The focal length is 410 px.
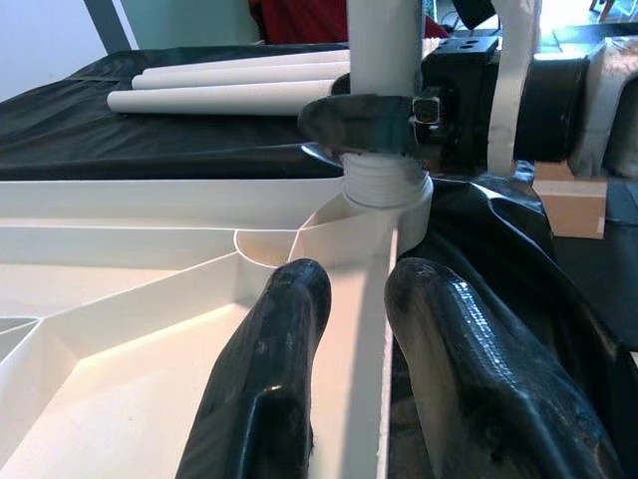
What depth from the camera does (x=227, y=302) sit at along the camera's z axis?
0.686 feet

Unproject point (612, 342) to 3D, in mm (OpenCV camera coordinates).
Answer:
(137, 48, 192)

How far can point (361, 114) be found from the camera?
19.3cm

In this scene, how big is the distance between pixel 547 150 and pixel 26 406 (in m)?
0.26

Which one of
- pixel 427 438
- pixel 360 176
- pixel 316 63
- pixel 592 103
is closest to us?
pixel 427 438

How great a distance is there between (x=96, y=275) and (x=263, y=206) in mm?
113

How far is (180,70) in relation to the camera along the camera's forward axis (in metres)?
0.49

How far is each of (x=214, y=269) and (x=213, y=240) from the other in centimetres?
2.9

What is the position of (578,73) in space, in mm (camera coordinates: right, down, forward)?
(106, -71, 169)

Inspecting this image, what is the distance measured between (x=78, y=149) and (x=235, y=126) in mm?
162

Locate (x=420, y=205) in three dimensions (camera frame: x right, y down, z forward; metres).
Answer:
(0.054, -0.020, 0.230)

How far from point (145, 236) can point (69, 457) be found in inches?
4.62

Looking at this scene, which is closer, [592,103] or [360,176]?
[592,103]

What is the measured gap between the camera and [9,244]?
26.3 centimetres

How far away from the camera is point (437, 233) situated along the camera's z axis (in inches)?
9.90

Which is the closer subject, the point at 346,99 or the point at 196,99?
the point at 346,99

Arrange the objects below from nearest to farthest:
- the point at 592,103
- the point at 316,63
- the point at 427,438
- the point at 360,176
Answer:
the point at 427,438
the point at 592,103
the point at 360,176
the point at 316,63

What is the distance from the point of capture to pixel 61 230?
24.9 cm

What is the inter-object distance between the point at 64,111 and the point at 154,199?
33.1 cm

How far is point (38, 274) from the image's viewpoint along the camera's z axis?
0.845 ft

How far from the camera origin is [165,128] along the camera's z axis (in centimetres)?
42.4

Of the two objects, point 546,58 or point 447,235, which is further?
point 447,235

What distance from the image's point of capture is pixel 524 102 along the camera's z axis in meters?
0.17
